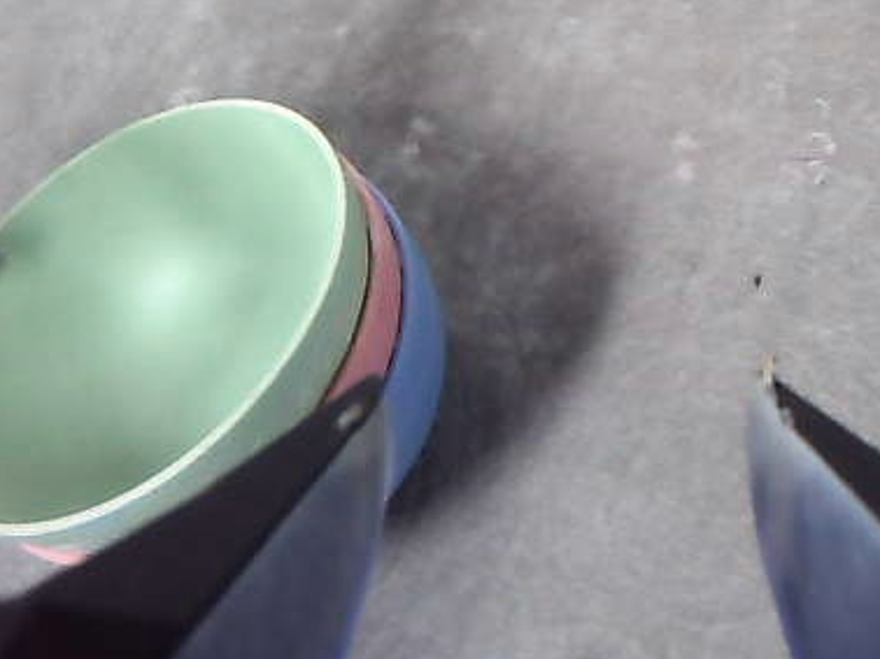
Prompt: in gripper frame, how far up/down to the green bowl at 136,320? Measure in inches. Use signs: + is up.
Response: -4.1

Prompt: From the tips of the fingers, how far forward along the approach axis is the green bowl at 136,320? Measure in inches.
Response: 8.7

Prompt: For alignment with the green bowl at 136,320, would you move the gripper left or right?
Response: left

